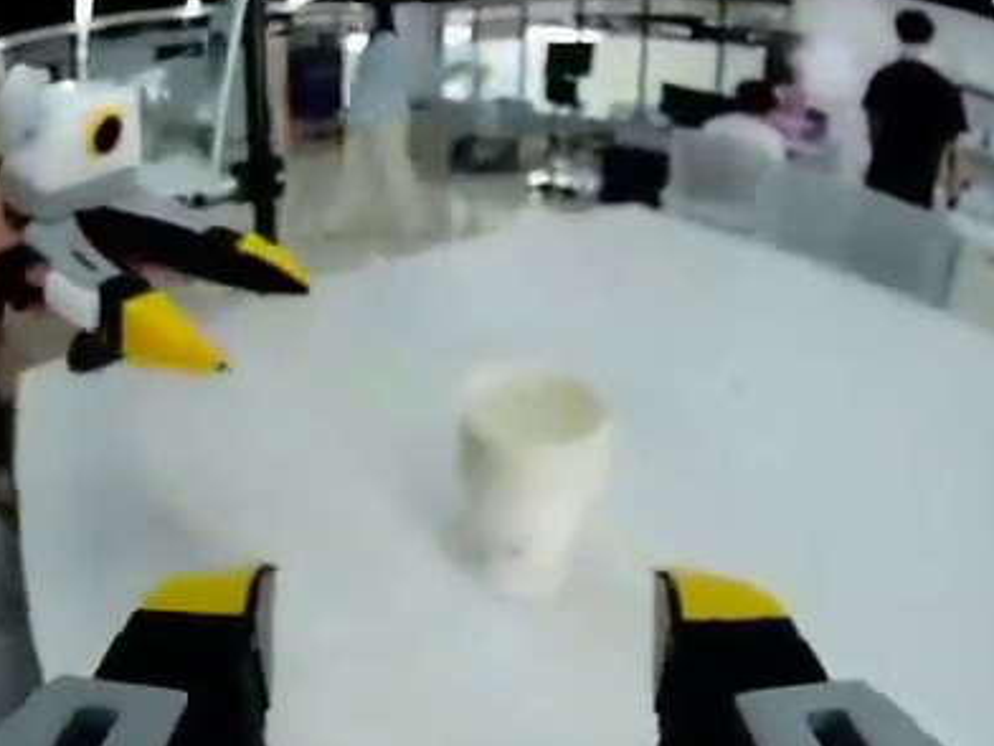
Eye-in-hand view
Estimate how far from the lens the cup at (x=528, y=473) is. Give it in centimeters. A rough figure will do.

about 24 centimeters

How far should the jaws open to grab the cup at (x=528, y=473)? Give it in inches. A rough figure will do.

about 3 inches

